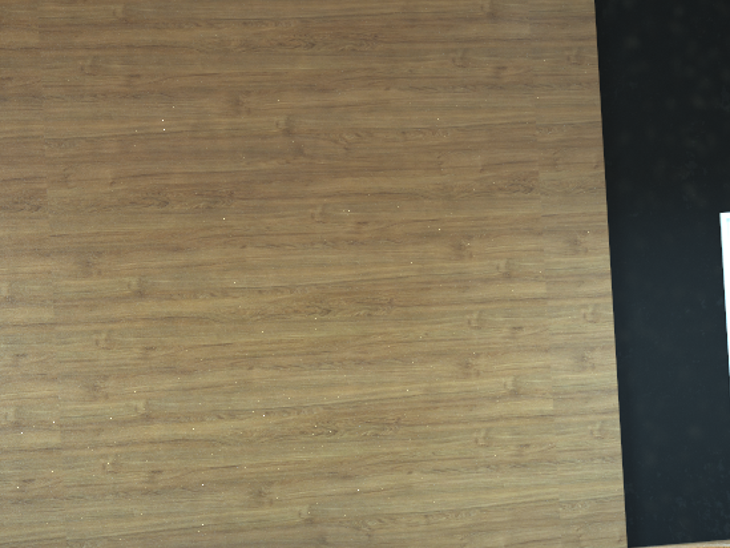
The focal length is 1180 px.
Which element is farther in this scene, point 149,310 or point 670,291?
point 670,291

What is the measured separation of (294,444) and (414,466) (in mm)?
731

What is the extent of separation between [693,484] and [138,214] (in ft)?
12.5

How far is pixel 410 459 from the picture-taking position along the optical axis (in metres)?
7.00

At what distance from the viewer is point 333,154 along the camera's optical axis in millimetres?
7060

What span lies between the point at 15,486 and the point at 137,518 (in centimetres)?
71

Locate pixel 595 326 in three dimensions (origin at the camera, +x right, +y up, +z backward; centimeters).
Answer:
(141, -32, -726)

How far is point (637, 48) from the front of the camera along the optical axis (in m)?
7.54

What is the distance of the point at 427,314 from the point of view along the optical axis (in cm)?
708

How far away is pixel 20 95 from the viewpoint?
267 inches

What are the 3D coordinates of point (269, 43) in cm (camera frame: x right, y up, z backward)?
(-57, 136, -705)

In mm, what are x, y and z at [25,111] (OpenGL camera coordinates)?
(-1947, 933, -6773)

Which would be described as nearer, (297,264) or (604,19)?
(297,264)

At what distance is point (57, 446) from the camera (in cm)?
666

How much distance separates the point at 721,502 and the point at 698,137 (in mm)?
2307

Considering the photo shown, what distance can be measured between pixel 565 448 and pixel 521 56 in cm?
241

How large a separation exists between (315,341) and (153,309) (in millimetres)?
967

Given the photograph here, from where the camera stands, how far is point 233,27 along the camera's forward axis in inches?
276

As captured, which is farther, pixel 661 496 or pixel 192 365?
pixel 661 496

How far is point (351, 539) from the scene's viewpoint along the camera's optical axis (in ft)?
22.6

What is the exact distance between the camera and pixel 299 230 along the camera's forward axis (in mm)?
6993
